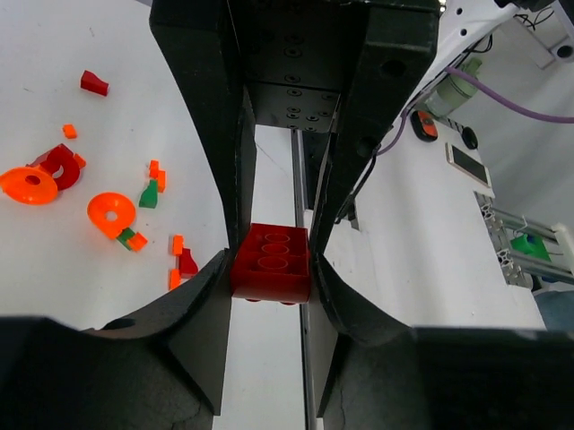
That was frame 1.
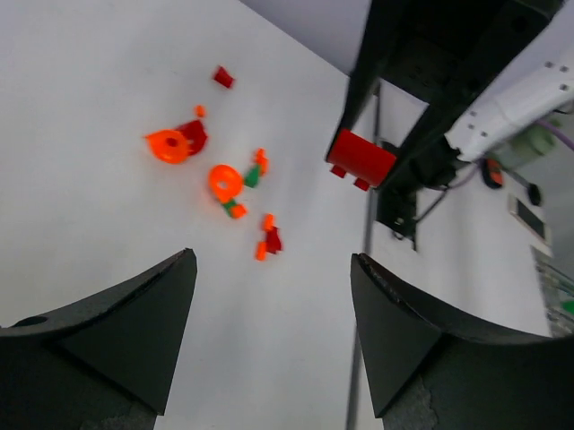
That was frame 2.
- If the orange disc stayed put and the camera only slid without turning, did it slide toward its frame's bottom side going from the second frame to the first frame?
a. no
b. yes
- a
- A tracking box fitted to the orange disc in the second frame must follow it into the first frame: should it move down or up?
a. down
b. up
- a
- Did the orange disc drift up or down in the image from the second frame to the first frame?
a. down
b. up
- a
